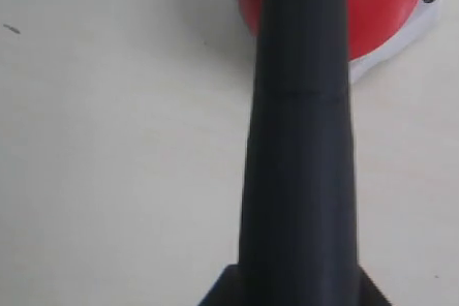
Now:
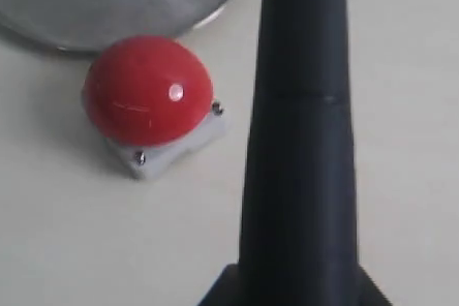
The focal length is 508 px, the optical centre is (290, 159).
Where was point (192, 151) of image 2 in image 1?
[386, 57]
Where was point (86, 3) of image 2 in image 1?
out of view
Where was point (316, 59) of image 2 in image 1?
moved
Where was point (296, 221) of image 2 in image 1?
moved
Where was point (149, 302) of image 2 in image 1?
hidden
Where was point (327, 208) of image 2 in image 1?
moved
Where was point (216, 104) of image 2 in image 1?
out of view
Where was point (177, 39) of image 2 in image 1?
out of view
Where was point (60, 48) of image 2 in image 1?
out of view
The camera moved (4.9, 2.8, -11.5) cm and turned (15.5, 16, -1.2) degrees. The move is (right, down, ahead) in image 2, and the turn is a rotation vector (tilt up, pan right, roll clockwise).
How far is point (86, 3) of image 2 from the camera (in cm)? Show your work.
Same point in image 1: out of view, so can't triangulate
Depth: about 46.2 cm
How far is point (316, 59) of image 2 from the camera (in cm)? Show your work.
Same point in image 1: it moved, so can't triangulate
Depth: about 9.6 cm
